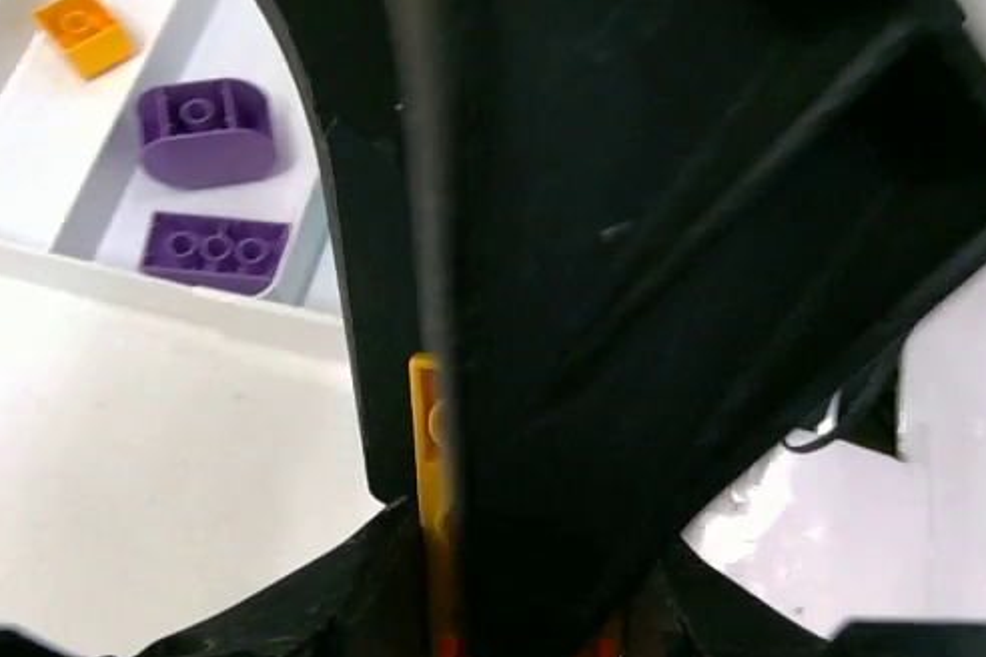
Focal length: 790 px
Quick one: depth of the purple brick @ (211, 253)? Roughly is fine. 15 inches.
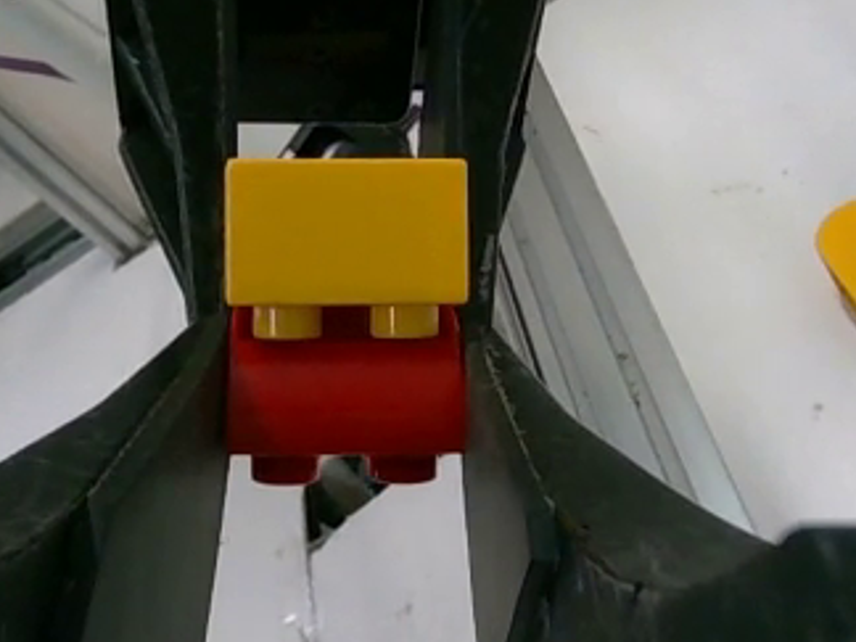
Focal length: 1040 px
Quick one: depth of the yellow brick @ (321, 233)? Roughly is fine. 5 inches.
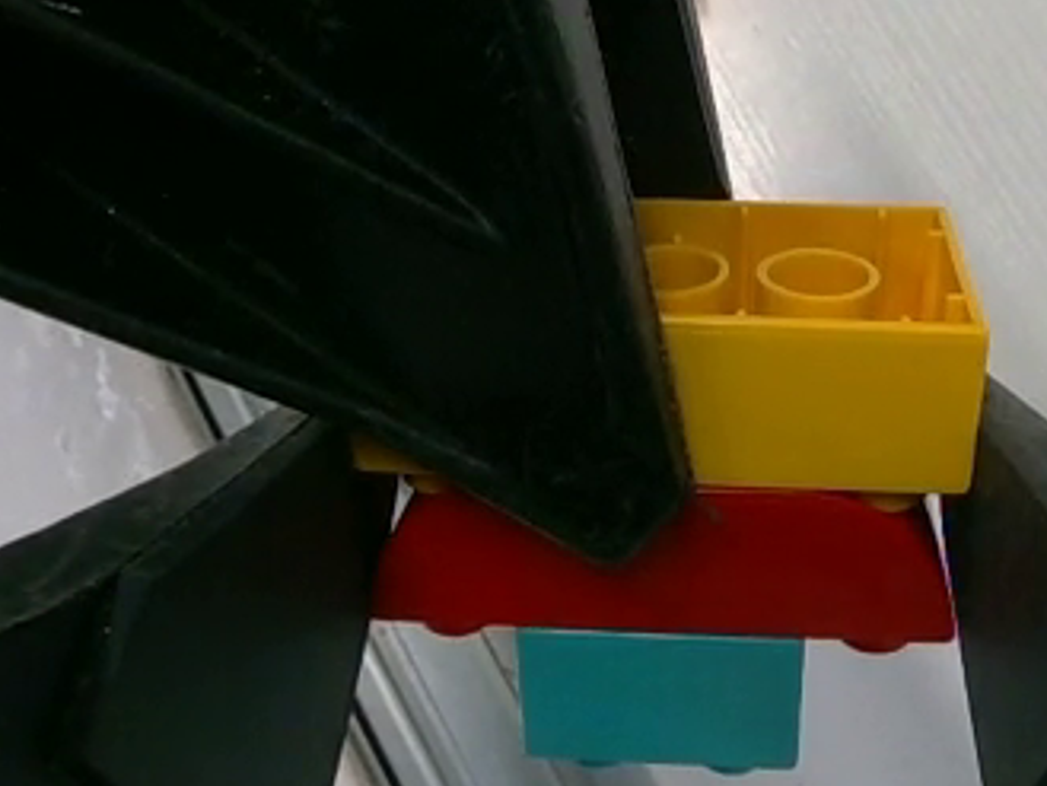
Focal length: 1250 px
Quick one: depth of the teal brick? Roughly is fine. 5 inches.
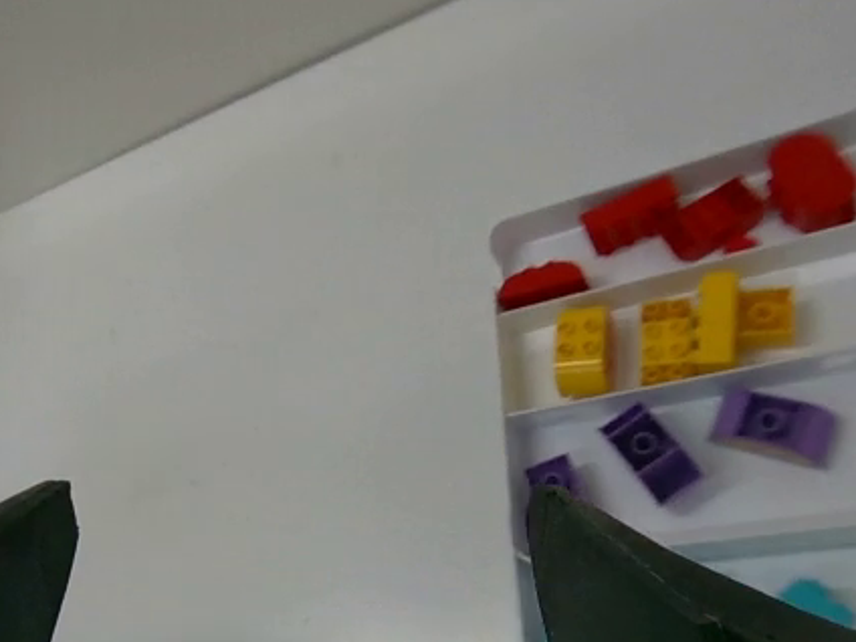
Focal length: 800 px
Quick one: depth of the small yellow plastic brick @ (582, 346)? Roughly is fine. 20 inches.
